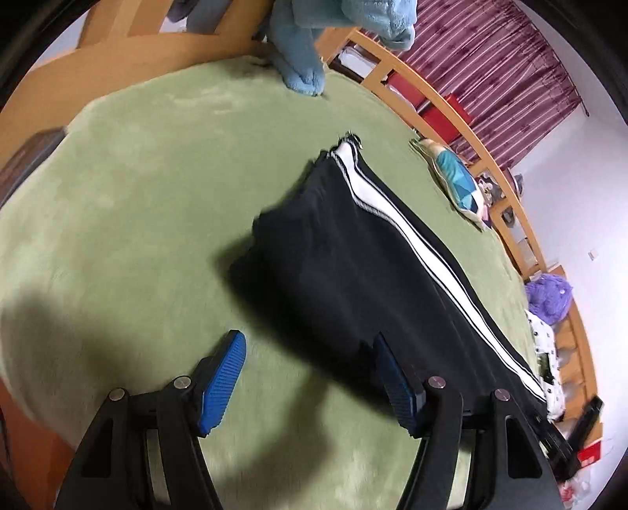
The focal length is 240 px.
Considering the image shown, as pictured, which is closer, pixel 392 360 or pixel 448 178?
pixel 392 360

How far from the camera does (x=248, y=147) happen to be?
18.8 cm

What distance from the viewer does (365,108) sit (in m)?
0.638

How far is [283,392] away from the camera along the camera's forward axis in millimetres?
108

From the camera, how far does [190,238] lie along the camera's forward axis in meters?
0.116

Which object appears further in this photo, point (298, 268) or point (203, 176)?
point (203, 176)

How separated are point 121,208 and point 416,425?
163 millimetres

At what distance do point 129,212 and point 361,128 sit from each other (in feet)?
1.627

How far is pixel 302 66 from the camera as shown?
0.349m

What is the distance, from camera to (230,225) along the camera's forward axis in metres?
0.137

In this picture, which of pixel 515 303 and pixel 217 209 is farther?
pixel 515 303

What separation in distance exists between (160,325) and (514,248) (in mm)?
1697

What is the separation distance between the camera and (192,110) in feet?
0.558

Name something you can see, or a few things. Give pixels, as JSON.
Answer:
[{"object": "pants", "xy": [353, 258]}]

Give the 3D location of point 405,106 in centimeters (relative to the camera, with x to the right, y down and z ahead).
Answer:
(41.5, -72.3, 81.0)

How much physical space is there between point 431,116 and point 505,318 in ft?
6.331

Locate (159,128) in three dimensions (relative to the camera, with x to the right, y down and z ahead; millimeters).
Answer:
(-118, -113, 136)

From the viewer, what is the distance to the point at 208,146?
0.159m
